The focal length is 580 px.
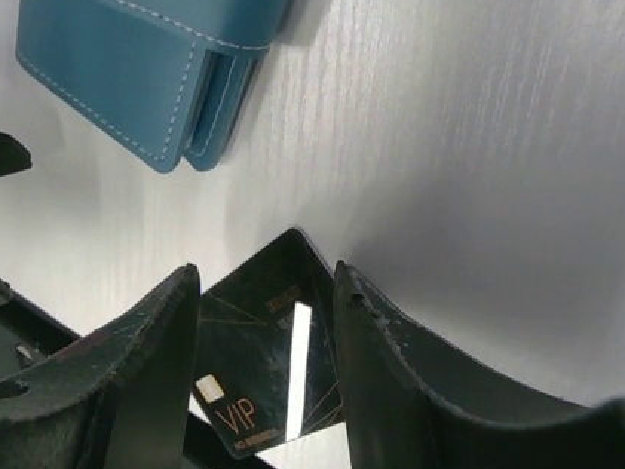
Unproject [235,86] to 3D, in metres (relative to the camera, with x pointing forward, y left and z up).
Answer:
(0.143, 0.019, 0.037)

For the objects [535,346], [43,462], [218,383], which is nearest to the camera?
[43,462]

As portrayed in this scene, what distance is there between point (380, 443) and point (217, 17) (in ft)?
0.29

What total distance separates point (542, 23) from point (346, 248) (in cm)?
6.9

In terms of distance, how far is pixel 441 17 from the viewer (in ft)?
0.38

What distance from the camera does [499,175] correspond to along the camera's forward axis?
0.12 metres

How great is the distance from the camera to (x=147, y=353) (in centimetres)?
8.8

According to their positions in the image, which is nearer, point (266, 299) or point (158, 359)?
point (158, 359)

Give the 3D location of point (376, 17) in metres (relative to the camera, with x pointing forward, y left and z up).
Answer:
(0.122, -0.014, 0.047)

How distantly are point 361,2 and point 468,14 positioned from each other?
24 millimetres

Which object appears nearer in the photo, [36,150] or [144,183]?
[144,183]

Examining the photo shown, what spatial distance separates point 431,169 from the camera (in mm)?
129

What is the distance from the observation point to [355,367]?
11.5cm

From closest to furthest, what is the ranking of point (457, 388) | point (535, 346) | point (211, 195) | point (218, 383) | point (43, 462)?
point (43, 462), point (457, 388), point (535, 346), point (211, 195), point (218, 383)

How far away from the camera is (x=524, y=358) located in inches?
5.22

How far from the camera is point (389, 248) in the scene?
0.14m

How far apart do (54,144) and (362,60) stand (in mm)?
132

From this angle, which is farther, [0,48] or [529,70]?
[0,48]

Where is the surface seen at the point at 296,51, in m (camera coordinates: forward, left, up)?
(0.136, 0.004, 0.044)

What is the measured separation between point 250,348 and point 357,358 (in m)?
0.08

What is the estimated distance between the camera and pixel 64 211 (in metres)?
0.22

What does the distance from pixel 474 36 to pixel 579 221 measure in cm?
4.2

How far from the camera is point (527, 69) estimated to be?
110mm
